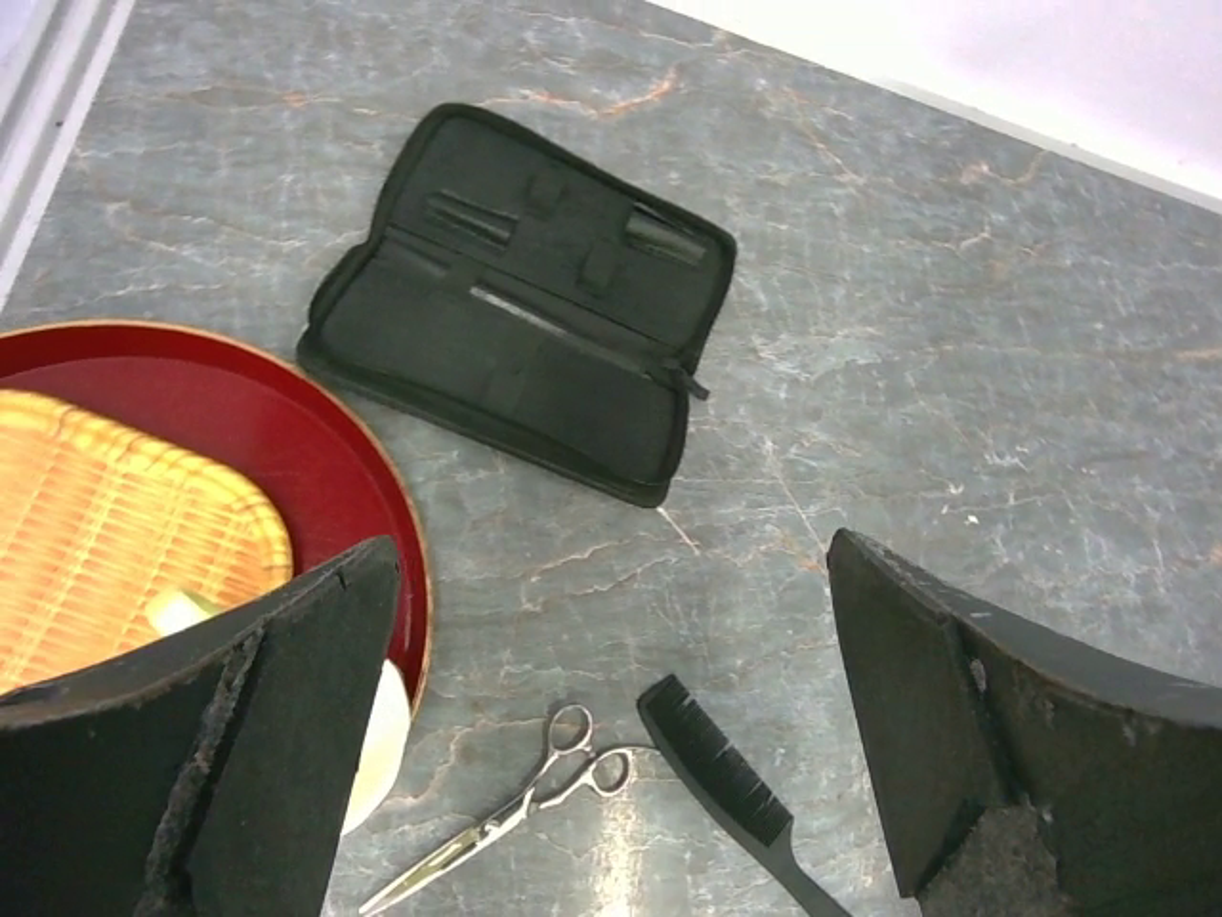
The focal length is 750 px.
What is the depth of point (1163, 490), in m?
0.582
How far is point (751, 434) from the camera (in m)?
0.493
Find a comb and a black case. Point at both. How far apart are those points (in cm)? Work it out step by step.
Comb: at (690, 740), depth ≈ 42.9 cm
Black case: at (527, 304), depth ≈ 46.3 cm
Offset across the image ≈ 27.5 cm
Depth offset = 46.3 - 42.9 = 3.4 cm
Total distance = sqrt(offset across the image^2 + depth offset^2) = sqrt(27.5^2 + 3.4^2) = 27.7 cm
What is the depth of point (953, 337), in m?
0.562
